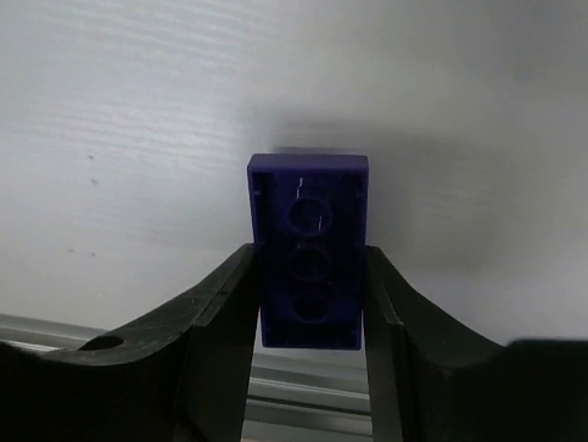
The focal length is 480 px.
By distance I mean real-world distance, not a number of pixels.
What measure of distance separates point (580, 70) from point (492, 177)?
0.04 meters

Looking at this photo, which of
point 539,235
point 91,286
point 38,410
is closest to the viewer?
point 38,410

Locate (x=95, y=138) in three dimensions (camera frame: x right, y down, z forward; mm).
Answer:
(-59, -25, 146)

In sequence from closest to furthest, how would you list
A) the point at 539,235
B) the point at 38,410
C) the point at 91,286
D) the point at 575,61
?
the point at 38,410 → the point at 575,61 → the point at 539,235 → the point at 91,286

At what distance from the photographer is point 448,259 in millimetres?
157

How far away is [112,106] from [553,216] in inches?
5.47

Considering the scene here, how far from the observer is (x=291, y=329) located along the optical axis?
0.488ft

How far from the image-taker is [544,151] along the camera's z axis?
0.14 meters

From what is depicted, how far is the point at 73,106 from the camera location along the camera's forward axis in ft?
0.47

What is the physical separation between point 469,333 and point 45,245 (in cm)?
14.3

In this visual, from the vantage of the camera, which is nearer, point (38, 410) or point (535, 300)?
point (38, 410)

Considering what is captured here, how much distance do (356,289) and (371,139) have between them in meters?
0.04

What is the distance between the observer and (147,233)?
16.2 centimetres

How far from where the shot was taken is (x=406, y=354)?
0.07 metres

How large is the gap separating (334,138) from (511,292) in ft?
0.28

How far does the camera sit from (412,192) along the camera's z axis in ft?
0.48

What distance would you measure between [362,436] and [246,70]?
0.500 ft

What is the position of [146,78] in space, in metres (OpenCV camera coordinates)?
(-0.041, -0.040, 0.136)

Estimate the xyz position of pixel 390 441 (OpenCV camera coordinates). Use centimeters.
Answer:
(1.6, 3.7, 8.1)

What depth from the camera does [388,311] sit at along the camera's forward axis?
0.303 feet

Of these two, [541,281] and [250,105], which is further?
[541,281]

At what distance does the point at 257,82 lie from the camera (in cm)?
13.4

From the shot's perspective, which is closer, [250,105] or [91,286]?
[250,105]
